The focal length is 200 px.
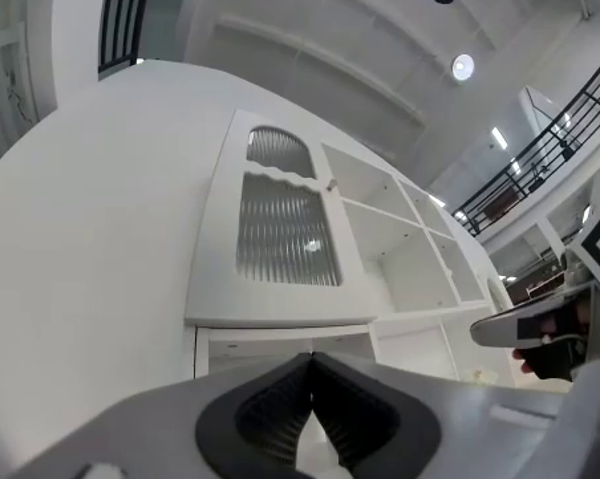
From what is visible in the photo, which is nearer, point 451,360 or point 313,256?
point 313,256

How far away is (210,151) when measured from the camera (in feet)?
2.641

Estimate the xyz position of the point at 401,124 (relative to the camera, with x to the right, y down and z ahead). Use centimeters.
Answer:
(218.1, -260.0, 382.6)

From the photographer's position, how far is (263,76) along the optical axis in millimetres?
3110

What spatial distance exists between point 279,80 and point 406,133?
291.5 centimetres

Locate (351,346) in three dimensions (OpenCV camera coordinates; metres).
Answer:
(0.093, 0.199, 0.331)

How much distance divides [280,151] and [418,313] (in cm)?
52.2

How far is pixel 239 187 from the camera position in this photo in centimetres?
36.5

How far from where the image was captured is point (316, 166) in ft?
1.755

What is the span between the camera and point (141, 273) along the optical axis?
0.430 metres

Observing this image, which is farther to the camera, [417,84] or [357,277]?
[417,84]

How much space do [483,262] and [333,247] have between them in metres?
2.324

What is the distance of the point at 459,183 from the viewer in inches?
168.34

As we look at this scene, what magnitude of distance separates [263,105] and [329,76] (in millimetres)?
2789

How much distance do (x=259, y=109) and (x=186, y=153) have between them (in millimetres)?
846

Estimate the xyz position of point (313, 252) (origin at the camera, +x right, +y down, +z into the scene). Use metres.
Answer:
(0.024, 0.023, 0.348)

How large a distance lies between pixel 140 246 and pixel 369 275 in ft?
2.522

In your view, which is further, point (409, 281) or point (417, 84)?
point (417, 84)

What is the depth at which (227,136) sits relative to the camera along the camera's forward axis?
454 millimetres

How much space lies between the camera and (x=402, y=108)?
3578mm

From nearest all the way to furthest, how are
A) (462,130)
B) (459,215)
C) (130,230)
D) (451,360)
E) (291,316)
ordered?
(291,316) < (130,230) < (451,360) < (462,130) < (459,215)

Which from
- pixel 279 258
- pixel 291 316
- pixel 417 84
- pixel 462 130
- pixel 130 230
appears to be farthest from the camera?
pixel 462 130

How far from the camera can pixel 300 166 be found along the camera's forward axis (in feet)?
1.668
